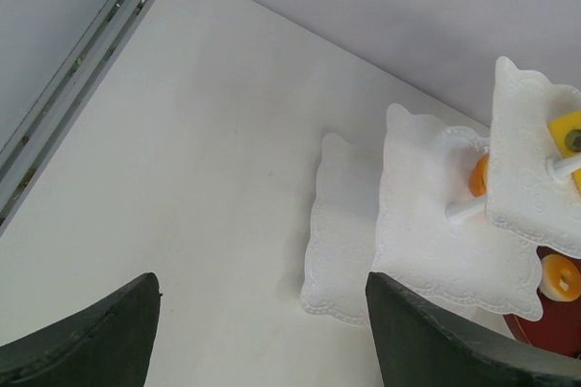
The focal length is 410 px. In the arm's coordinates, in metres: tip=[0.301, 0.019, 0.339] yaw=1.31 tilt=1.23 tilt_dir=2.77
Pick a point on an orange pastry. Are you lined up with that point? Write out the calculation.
Orange pastry: pixel (476, 187)
Where the gripper would land, going straight down: (184, 344)
Gap right in the image ≈ 0.273 m
Gap up in the image ≈ 0.147 m
Image right, in the arm's axes = (cos(yaw), sin(yaw)) = (cos(1.31), sin(1.31)) = (0.258, 0.966)
Image up, in the arm's axes = (-sin(yaw), cos(yaw)) = (-0.966, 0.258)
Move = gap right × image right + gap up × image up = 0.273 × (0.258, 0.966) + 0.147 × (-0.966, 0.258) = (-0.072, 0.302) m
Target = tip + move = (0.301, 0.019) + (-0.072, 0.302) = (0.229, 0.321) m
Length of the move = √((-0.072)² + 0.302²) = 0.310 m
Lined up (within 0.02 m)? 0.310 ≥ 0.02, so no
